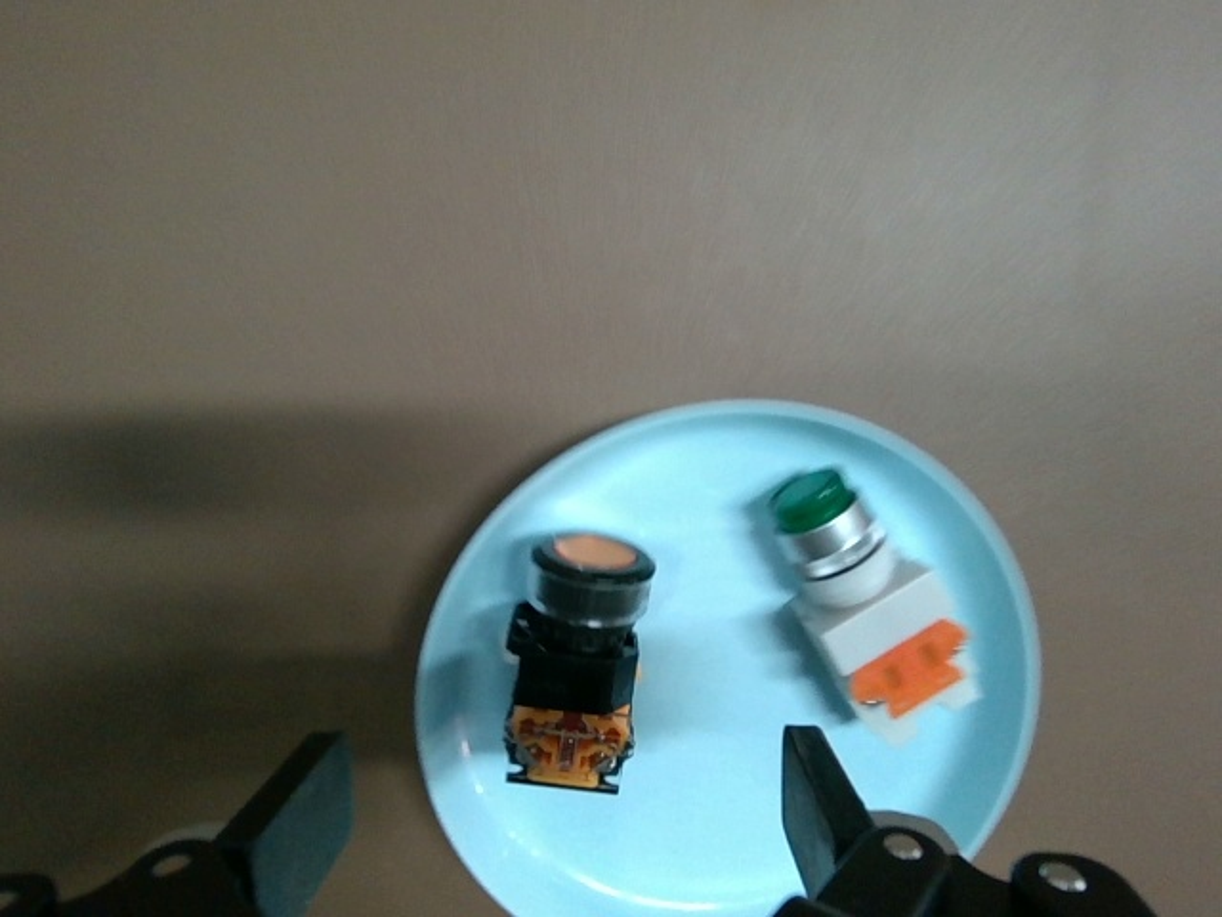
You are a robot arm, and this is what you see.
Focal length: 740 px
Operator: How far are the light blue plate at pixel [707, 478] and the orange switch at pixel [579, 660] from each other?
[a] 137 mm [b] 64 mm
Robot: b
